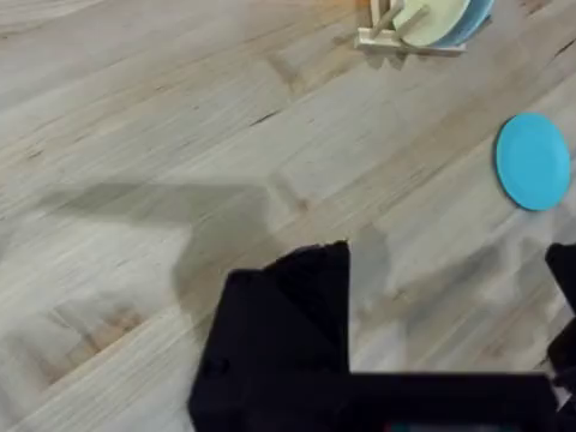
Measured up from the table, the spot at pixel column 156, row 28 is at 0.0 in.
